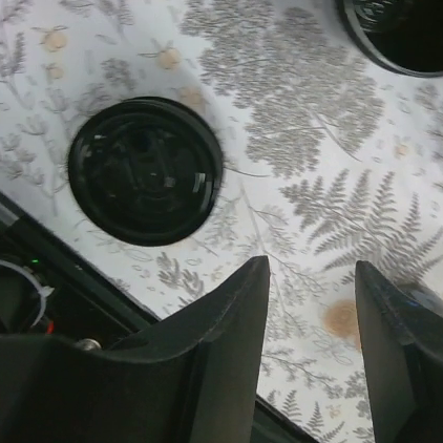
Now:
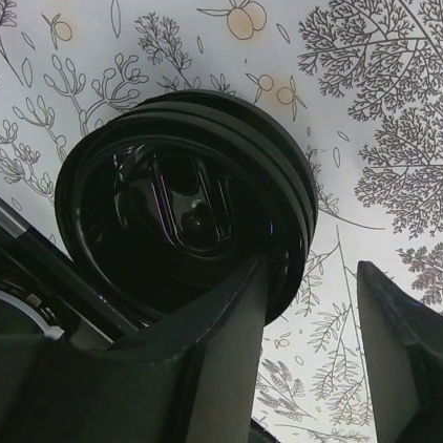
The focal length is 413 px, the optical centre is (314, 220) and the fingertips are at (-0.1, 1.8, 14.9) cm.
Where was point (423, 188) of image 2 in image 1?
[286, 145]
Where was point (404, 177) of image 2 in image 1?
[274, 140]
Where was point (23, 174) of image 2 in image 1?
[21, 172]
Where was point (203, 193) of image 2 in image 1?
[154, 155]
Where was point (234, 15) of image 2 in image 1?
[161, 56]
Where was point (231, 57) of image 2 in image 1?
[161, 79]
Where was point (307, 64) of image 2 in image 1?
[205, 79]
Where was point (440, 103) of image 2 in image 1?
[283, 93]
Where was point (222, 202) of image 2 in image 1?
[169, 160]
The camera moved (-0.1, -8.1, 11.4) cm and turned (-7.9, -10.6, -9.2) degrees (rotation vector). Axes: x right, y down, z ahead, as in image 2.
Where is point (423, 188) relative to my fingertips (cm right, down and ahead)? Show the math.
Match in image 1: (286, 145)
Lens distortion: small
Without the rotation = (286, 145) rotated by (7.9, 10.6, 9.2) degrees = (381, 86)
Shift in y = 86 − 188 = -102 px
Pixels from centre = 86 − 220 = -134 px
Depth = (focal length × move down − pixels from centre × move ahead) / shift = (413 × (-8.1) − (-134) × 11.4) / (-102) = (-3345.3 − (-1527.6)) / (-102) = -1817.7 / (-102) = 17.8 cm
Right of the camera = (x − centre x) × depth / focal length = (423 − 314) × 17.8 / 413 = 4.7 cm
Down from the camera = (y − centre y) × depth / focal length = (188 − 220) × 17.8 / 413 = -1.4 cm
From the fingertips = (right, down, depth) − fingertips = (4.7, -1.4, 17.8) − (-0.1, 1.8, 14.9) = (4.8, -3.2, 2.9) cm
Between the fingers? no
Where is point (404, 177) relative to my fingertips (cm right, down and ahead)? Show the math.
Match in image 1: (274, 140)
Lens distortion: small
Without the rotation = (274, 140) rotated by (7.9, 10.6, 9.2) degrees = (369, 79)
Shift in y = 79 − 177 = -98 px
Pixels from centre = 79 − 220 = -141 px
Depth = (focal length × move down − pixels from centre × move ahead) / shift = (413 × (-8.1) − (-141) × 11.4) / (-98) = (-3345.3 − (-1607.4)) / (-98) = -1737.9 / (-98) = 17.7 cm
Right of the camera = (x − centre x) × depth / focal length = (404 − 314) × 17.7 / 413 = 3.9 cm
Down from the camera = (y − centre y) × depth / focal length = (177 − 220) × 17.7 / 413 = -1.8 cm
From the fingertips = (right, down, depth) − fingertips = (3.9, -1.8, 17.7) − (-0.1, 1.8, 14.9) = (4.0, -3.6, 2.8) cm
Between the fingers? no
